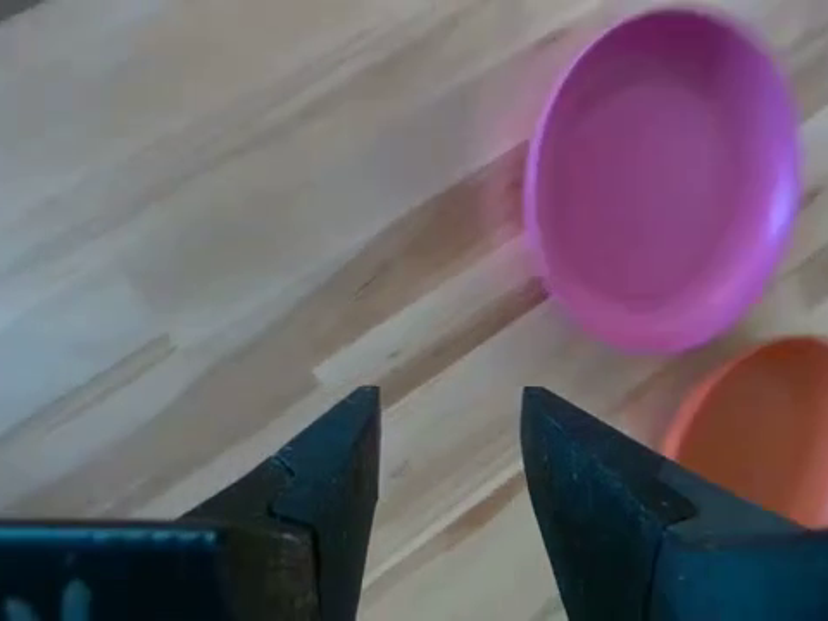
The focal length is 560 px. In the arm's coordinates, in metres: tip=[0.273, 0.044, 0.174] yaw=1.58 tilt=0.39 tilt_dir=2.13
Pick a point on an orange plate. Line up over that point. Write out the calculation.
Orange plate: pixel (770, 432)
Spot straight below the gripper: (305, 301)
Offset right in the image ≈ 0.345 m
Offset up in the image ≈ -0.114 m
Image right, in the arm's axes = (cos(yaw), sin(yaw)) = (cos(1.58), sin(1.58)) = (-0.009, 1.000)
Image up, in the arm's axes = (-sin(yaw), cos(yaw)) = (-1.000, -0.009)
Move = offset right · image right + offset up · image up = 0.345 · (-0.009, 1.000) + (-0.114) · (-1.000, -0.009) = (0.111, 0.346) m
Target = tip + move = (0.273, 0.044) + (0.111, 0.346) = (0.384, 0.390) m
Distance to move = √(0.111² + 0.346²) = 0.363 m
Lined up before moving (within 0.02 m)? 0.363 ≥ 0.02, so no
